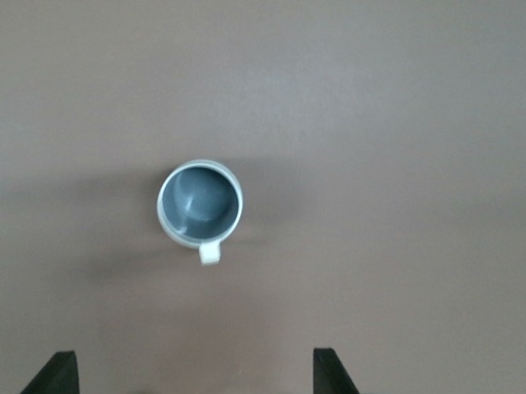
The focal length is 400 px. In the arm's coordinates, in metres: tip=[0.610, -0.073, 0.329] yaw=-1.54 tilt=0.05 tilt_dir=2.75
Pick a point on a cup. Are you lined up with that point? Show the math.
Cup: at (200, 198)
Where the gripper would land: (216, 217)
Gap right in the image: about -0.018 m
Gap up in the image: about 0.023 m
Image right, in the arm's axes = (cos(yaw), sin(yaw)) = (cos(-1.54), sin(-1.54)) = (0.031, -1.000)
Image up, in the arm's axes = (-sin(yaw), cos(yaw)) = (1.000, 0.031)
Move = gap right * image right + gap up * image up = -0.018 * (0.031, -1.000) + 0.023 * (1.000, 0.031) = (0.022, 0.019) m
Target = tip + move = (0.610, -0.073) + (0.022, 0.019) = (0.632, -0.054) m
Distance to move = sqrt(0.022^2 + 0.019^2) = 0.029 m
Lined up (within 0.02 m)? 0.029 >= 0.02, so no
